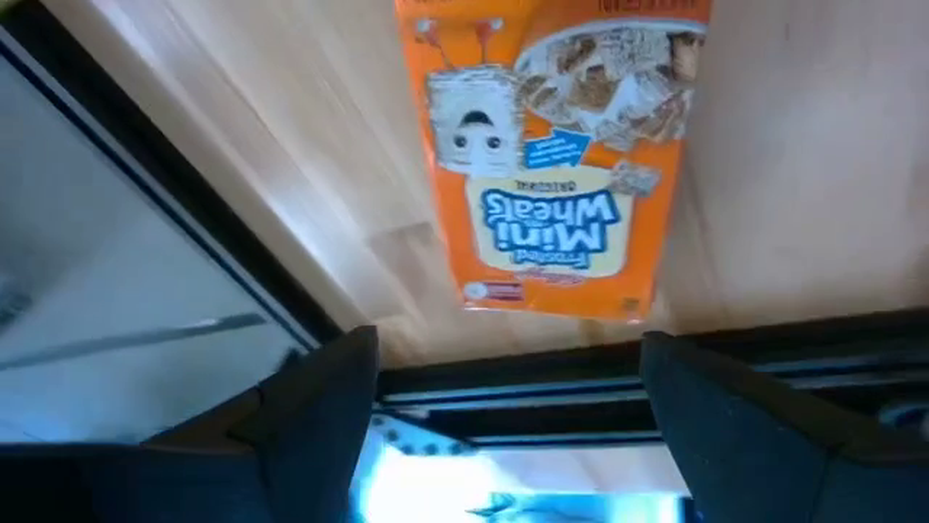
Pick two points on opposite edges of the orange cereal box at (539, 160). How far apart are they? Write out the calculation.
True span ≈ 7.5 cm
Endpoints: (428, 160), (678, 160)
Apparent span = 678 − 428 = 250 px
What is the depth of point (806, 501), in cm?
6.1
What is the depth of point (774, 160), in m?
0.171
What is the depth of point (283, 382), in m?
0.077
